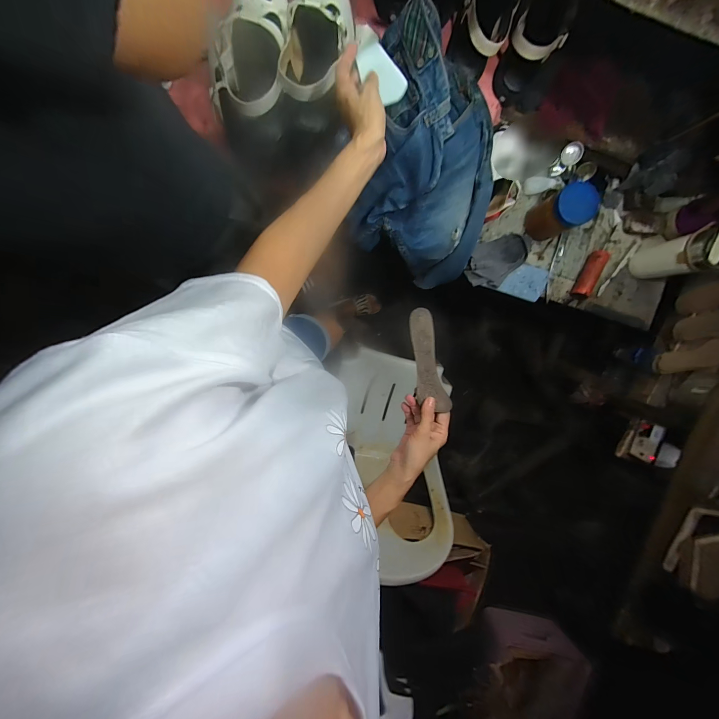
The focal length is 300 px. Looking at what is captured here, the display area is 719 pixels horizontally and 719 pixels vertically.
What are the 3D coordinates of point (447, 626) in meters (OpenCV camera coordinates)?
(0.229, 0.698, 0.794)

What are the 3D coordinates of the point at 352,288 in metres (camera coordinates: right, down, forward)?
(-0.027, -0.285, 1.215)

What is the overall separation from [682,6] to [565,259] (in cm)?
40.2

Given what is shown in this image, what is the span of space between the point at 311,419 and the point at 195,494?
0.359ft

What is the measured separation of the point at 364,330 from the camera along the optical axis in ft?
4.156

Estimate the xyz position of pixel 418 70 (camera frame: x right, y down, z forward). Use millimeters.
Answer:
(91, -448, 471)

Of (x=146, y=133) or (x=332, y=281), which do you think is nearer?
(x=146, y=133)

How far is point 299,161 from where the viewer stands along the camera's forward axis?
52.1cm

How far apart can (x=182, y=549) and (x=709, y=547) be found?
97.5 centimetres

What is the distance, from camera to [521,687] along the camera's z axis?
0.950 m

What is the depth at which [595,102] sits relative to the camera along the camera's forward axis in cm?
61.6

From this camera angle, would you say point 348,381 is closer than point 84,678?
No

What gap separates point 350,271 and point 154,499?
1.161 meters

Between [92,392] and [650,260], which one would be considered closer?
[92,392]

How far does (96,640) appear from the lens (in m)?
0.079

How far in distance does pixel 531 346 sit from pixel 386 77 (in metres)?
1.148

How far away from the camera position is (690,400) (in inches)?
30.84

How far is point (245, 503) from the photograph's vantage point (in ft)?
0.417

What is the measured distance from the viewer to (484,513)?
1.372 m

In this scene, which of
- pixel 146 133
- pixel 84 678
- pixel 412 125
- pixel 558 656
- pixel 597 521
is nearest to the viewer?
pixel 84 678

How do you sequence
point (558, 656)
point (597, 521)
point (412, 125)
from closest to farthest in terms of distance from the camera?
1. point (412, 125)
2. point (558, 656)
3. point (597, 521)

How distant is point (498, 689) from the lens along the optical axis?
0.893 metres

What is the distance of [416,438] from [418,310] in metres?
0.192
